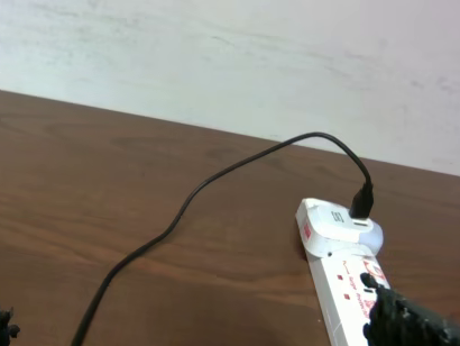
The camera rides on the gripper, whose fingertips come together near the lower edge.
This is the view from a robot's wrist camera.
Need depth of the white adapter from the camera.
12.8 inches
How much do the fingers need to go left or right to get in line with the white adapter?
5.7 inches right
